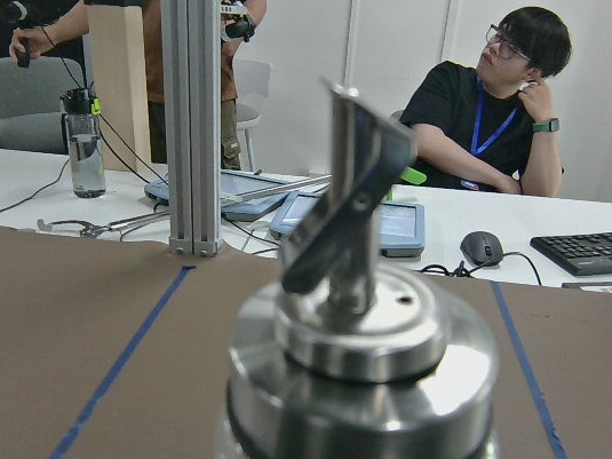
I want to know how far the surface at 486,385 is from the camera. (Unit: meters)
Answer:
0.183
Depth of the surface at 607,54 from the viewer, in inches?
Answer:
90.9
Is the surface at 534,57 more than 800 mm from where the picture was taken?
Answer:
yes
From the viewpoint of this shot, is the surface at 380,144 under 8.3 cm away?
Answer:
no
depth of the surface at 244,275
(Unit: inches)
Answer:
26.6
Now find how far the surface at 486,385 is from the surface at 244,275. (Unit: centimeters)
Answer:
51.3
